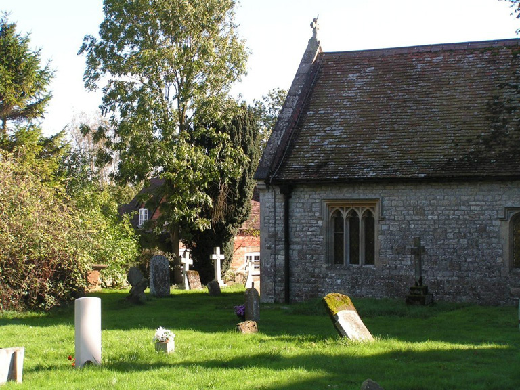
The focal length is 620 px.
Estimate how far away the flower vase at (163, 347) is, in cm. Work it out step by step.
Opposite edges: (155, 348), (174, 346)
Real size ≈ 31.1 cm
Size in pixels = √((174 - 155)² + (348 - 346)²) = 19 px
Depth = focal length · real size / size in pixels = 620 · 31.1 / 19 = 1014.8 cm
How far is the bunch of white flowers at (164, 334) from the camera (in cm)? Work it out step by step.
Opposite edges: (154, 336), (175, 336)
Real size ≈ 33.2 cm
Size in pixels = 175 - 154 = 21 px
Depth = focal length · real size / size in pixels = 620 · 33.2 / 21 = 980.2 cm
